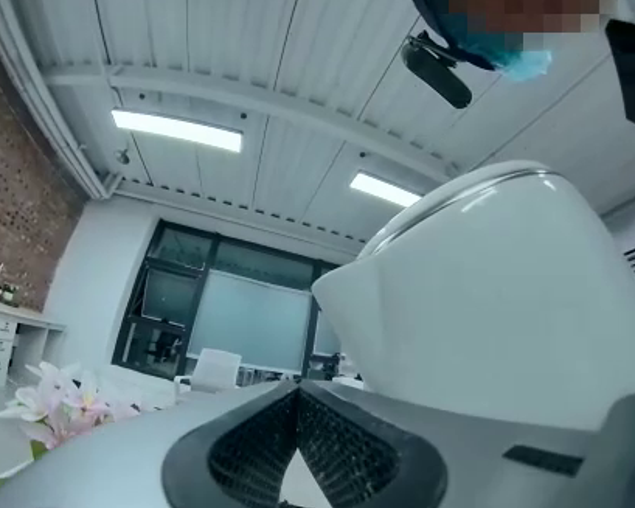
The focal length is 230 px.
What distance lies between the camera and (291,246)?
3.629 metres

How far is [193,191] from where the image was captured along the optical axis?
3.002 metres

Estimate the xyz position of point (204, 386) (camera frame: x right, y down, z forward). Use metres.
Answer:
(-1.095, 1.302, 1.939)

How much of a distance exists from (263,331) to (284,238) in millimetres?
1405

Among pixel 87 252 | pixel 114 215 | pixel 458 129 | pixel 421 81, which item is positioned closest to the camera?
pixel 421 81

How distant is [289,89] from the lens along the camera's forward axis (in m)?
1.643

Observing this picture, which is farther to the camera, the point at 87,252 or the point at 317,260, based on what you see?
the point at 317,260

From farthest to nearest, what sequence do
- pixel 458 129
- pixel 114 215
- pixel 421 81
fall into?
1. pixel 114 215
2. pixel 458 129
3. pixel 421 81

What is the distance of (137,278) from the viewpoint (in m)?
2.686

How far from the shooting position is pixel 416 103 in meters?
1.623

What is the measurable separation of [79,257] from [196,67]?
285.2 cm

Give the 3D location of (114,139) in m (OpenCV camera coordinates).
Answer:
(-2.388, -1.419, 2.056)

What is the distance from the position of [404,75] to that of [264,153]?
1476 millimetres

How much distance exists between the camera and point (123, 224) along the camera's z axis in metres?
2.660

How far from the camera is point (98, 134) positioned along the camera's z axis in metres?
1.952

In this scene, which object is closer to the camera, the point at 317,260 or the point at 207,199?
the point at 207,199

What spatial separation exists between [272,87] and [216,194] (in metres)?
1.830

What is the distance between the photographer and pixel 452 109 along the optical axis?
5.239 feet

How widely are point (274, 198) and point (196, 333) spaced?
212.0 centimetres

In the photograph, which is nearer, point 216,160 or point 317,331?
point 216,160

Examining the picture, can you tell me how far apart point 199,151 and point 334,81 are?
162.7cm

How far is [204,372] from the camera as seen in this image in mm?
2030

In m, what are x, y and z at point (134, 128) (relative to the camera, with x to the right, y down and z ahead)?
(-1.551, -1.116, 1.541)
